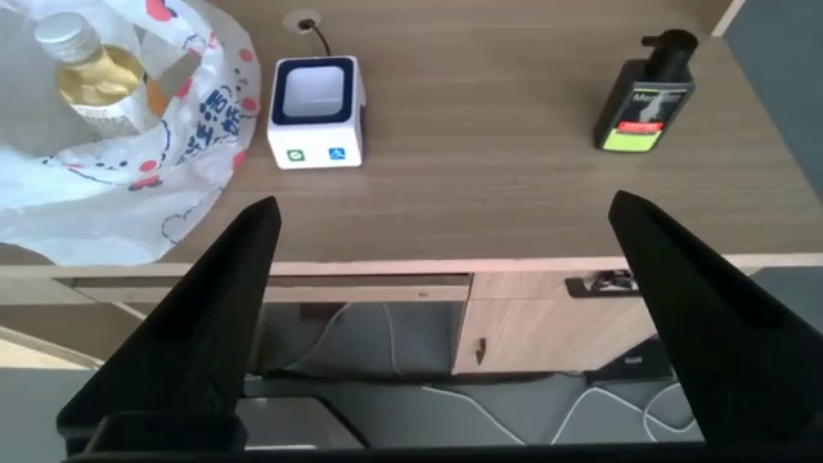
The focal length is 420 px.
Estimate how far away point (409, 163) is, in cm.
47.6
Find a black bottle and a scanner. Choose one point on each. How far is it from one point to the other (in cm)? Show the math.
Black bottle: at (648, 99), depth ≈ 40.2 cm
Scanner: at (316, 115), depth ≈ 43.7 cm
Gap across the image ≈ 32.7 cm
Depth gap = 43.7 − 40.2 = 3.5 cm
Total distance = √(gap across the image² + depth gap²) = √(32.7² + 3.5²) = 32.9 cm
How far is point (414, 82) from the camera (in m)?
0.542
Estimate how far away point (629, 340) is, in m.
0.738
